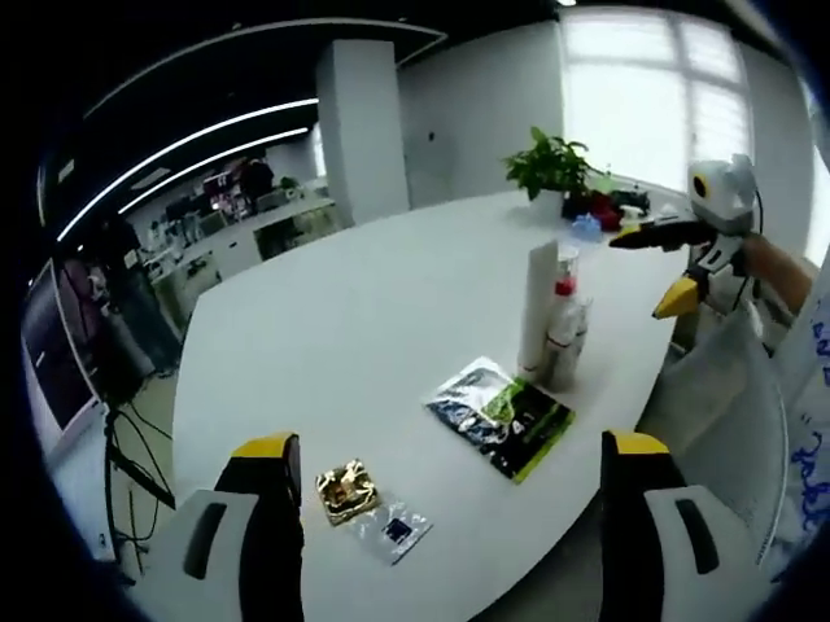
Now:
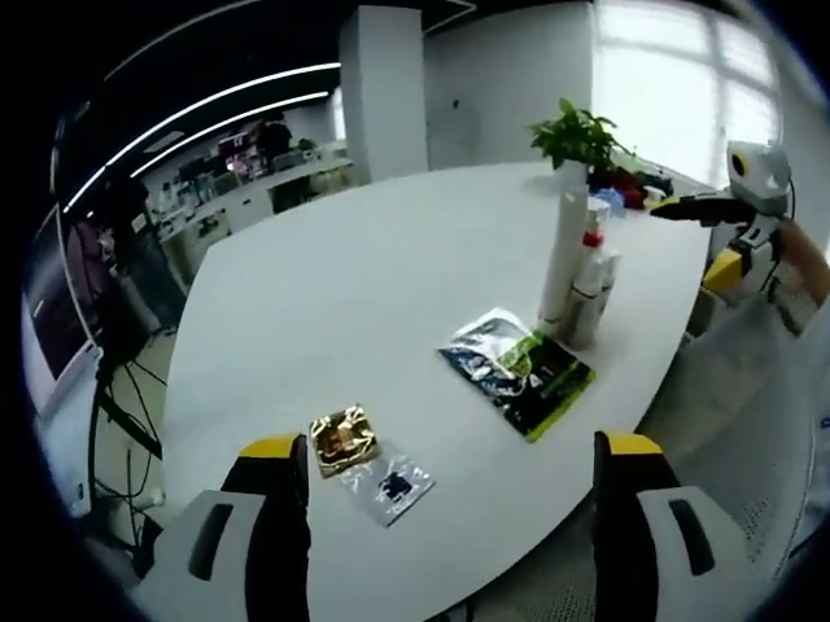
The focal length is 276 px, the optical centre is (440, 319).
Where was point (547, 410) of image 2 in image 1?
[531, 453]
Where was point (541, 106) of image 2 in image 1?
[514, 131]
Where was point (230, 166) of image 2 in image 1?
[215, 206]
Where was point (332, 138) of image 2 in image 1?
[313, 175]
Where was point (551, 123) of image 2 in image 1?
[525, 154]
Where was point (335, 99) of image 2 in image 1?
[314, 135]
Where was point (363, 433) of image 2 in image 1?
[364, 485]
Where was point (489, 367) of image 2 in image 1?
[474, 417]
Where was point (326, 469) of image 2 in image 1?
[334, 518]
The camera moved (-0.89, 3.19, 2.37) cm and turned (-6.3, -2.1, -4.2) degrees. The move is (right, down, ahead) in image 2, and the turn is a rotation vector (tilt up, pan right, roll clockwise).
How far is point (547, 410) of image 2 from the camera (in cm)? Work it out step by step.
Same point in image 1: (531, 453)
Lens distortion: too large to triangulate
Depth by eye ≈ 24.8 cm
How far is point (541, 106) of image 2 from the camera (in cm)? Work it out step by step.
Same point in image 1: (514, 131)
Lens distortion: too large to triangulate
Depth by eye ≈ 178.6 cm
